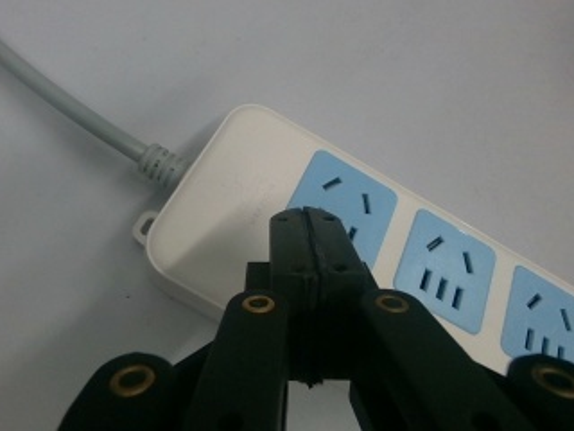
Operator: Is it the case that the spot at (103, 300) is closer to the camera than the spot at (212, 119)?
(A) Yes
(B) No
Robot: A
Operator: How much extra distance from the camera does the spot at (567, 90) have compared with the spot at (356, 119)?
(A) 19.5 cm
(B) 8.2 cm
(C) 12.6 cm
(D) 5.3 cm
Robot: D
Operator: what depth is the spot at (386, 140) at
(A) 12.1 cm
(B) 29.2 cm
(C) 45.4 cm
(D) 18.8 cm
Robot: D
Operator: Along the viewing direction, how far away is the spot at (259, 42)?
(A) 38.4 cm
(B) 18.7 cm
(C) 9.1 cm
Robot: B
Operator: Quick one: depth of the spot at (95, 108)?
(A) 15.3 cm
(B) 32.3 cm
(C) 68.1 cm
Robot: A
